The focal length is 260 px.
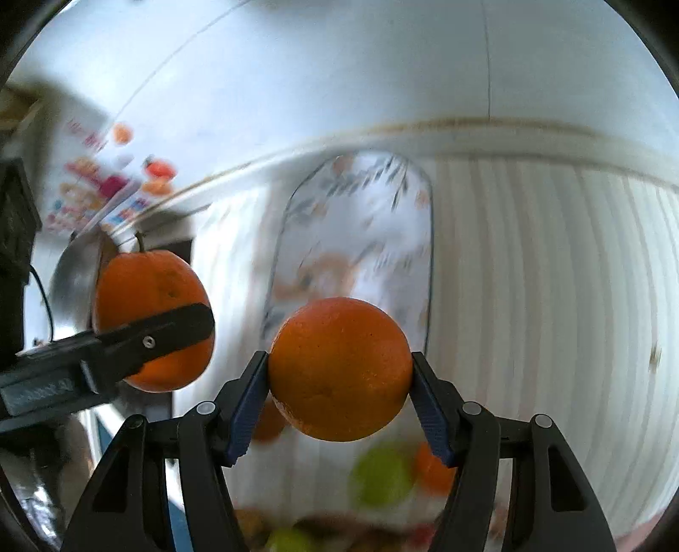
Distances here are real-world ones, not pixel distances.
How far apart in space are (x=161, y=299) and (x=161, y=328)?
0.020 m

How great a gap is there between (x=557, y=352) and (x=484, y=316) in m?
0.080

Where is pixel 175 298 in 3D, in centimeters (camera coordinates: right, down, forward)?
(-7.6, 0.5, 10.6)

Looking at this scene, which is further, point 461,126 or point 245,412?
point 461,126

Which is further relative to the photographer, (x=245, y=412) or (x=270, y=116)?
(x=270, y=116)

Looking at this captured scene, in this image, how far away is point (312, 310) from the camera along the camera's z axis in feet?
0.317

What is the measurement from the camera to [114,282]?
0.088 m

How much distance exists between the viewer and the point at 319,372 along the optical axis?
0.083 m

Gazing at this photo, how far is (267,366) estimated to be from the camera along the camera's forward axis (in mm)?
97

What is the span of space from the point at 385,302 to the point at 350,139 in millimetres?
176

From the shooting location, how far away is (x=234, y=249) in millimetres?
328

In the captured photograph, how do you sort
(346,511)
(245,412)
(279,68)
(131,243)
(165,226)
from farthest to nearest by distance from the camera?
(131,243) > (165,226) > (346,511) > (279,68) > (245,412)

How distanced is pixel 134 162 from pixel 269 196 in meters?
0.237

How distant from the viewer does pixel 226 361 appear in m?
0.290

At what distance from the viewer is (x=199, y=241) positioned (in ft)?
1.213

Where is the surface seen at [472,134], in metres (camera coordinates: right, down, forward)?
(0.139, -0.158, 0.210)

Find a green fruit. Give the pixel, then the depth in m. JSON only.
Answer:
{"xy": [382, 476], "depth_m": 0.192}

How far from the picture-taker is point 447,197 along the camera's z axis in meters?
0.233
